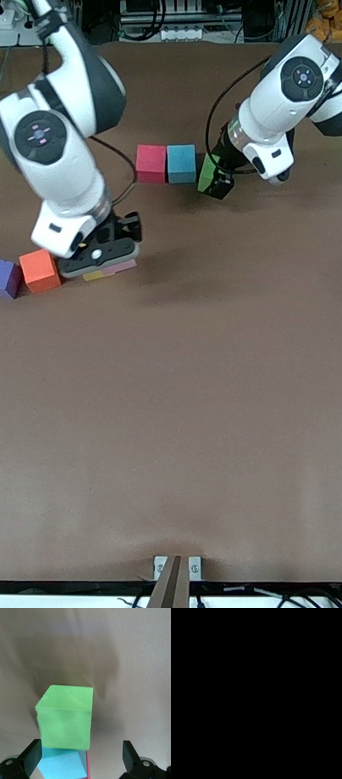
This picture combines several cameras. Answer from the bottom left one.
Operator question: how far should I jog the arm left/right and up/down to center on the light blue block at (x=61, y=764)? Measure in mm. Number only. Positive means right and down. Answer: (-30, 36)
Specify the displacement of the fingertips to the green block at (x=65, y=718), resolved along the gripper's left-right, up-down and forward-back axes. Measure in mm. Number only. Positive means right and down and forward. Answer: (-17, -37, -11)
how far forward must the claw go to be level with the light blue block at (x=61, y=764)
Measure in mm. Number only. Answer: 21
